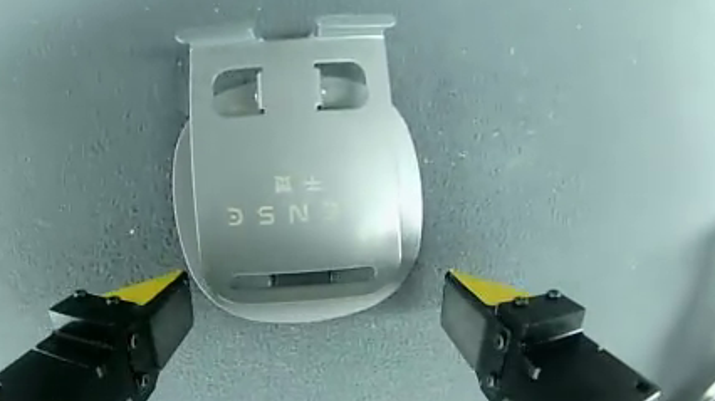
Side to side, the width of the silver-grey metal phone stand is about 8.5 centimeters.
